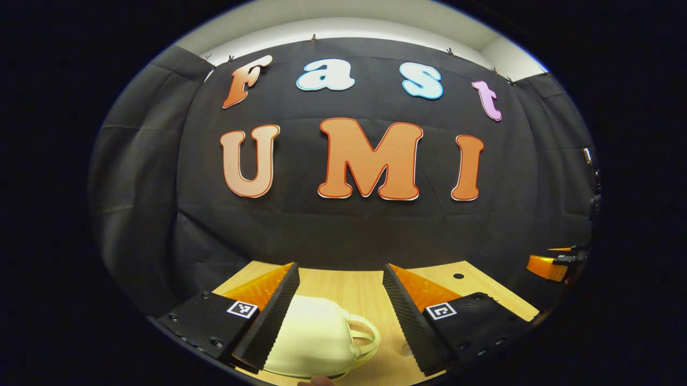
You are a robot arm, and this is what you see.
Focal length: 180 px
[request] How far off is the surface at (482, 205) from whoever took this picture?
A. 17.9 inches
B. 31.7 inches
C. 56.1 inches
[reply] A
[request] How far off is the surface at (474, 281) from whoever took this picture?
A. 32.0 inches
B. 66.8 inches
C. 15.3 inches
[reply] C
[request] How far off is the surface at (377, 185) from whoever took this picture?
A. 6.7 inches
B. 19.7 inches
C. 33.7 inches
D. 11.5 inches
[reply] B
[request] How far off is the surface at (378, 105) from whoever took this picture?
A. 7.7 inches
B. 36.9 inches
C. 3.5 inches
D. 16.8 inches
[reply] D
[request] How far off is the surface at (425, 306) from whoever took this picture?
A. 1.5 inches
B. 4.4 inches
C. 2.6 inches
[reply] C
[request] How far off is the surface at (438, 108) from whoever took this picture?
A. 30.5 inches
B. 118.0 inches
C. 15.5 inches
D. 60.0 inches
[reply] C
